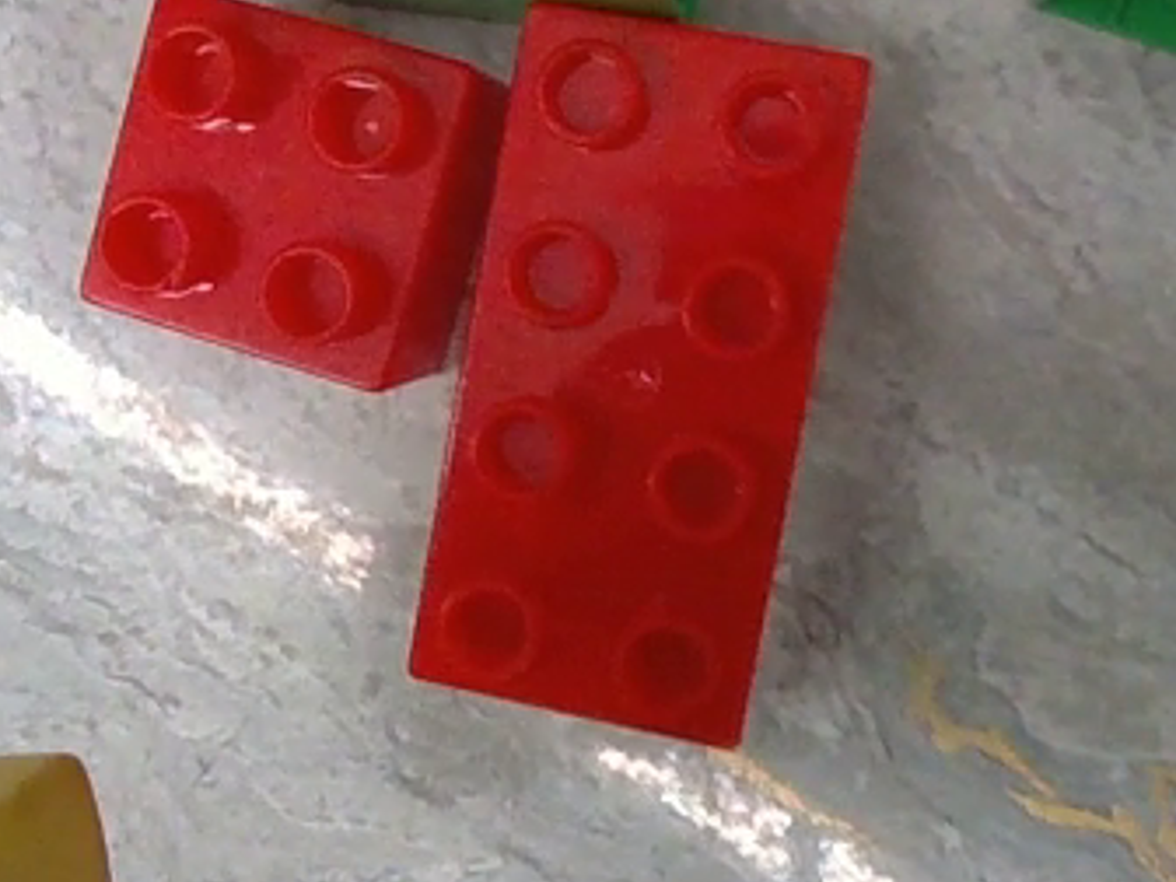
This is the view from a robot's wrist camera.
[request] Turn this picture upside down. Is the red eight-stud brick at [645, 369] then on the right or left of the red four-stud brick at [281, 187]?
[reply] left
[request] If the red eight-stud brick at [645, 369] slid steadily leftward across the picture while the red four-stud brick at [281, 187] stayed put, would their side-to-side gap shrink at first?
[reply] yes
